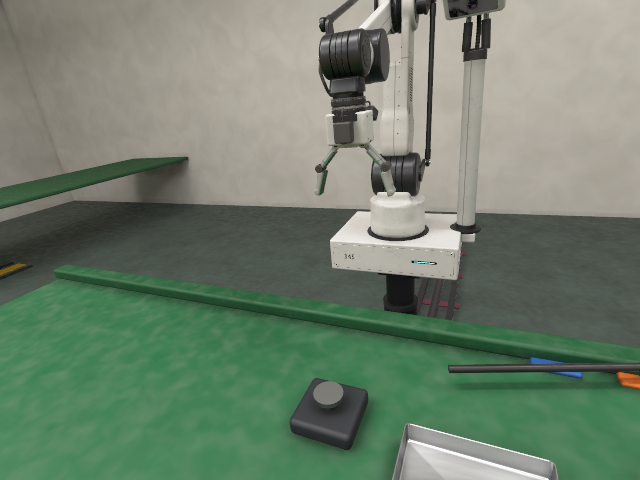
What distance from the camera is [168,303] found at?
115.6 centimetres

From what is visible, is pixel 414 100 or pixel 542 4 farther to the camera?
pixel 414 100

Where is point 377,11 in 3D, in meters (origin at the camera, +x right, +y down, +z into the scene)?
(0.140, -0.557, 0.868)

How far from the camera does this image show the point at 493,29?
349.2cm

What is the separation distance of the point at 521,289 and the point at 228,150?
4222 mm

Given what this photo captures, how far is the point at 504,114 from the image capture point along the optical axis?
3722 millimetres

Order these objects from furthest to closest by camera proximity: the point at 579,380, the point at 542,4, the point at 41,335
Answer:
the point at 542,4 → the point at 41,335 → the point at 579,380

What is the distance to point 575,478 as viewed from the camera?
0.539m

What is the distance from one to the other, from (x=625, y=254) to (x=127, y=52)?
6.560 meters

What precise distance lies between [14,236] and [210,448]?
243.99 inches

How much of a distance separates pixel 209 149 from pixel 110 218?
6.313ft

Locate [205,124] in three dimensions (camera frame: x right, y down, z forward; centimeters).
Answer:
(-168.4, -169.9, 523.9)

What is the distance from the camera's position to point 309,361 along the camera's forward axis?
83.6 cm

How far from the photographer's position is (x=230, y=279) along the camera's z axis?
3198 mm

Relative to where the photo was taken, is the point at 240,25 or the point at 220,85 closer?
the point at 240,25

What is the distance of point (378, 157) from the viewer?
65.6 centimetres

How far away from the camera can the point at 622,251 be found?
9.774 feet

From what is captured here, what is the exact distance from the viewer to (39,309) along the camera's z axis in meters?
1.203

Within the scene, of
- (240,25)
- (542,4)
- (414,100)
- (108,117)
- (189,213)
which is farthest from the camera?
(108,117)

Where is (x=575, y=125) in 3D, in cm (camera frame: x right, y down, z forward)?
(252.7, -113.3, 352.3)

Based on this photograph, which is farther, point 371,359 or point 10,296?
point 10,296

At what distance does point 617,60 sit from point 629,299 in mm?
2290

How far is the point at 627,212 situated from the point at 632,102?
1.072 meters
